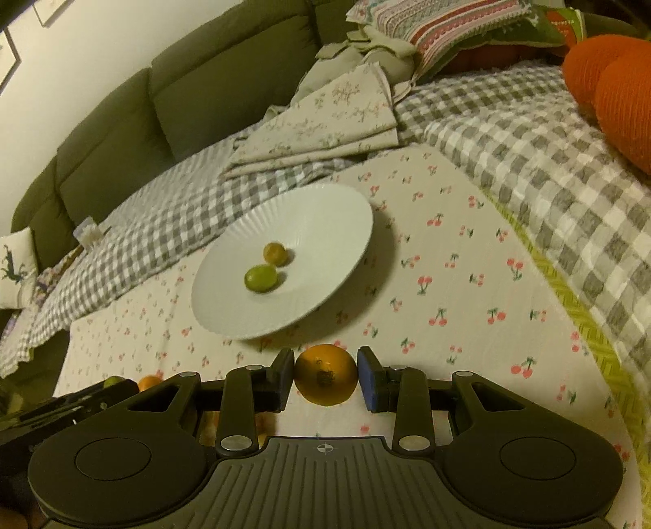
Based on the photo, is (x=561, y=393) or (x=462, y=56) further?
(x=462, y=56)

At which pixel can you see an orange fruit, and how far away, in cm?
(324, 374), 12.4 cm

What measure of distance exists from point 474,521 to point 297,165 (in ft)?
1.504

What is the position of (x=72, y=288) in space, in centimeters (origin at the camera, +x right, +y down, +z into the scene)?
(-59.0, 1.6, 52.5)

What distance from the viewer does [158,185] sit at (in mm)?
754

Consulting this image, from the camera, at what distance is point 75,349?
46.6 cm

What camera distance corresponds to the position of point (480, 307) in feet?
0.658

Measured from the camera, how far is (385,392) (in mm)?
93

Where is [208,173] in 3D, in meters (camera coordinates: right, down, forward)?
(-0.242, -0.224, 0.565)

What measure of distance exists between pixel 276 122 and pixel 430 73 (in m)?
0.326

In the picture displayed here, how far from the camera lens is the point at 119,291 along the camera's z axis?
0.488m

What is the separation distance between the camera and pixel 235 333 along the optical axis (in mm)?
252

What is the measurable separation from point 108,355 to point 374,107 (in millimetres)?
585

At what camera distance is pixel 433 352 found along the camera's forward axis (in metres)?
0.201

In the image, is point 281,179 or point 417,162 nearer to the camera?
point 417,162

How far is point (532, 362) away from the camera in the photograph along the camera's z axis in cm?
15.6

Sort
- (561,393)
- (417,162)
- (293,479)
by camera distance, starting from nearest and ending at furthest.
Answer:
1. (293,479)
2. (561,393)
3. (417,162)

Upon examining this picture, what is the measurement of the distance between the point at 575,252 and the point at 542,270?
31 mm
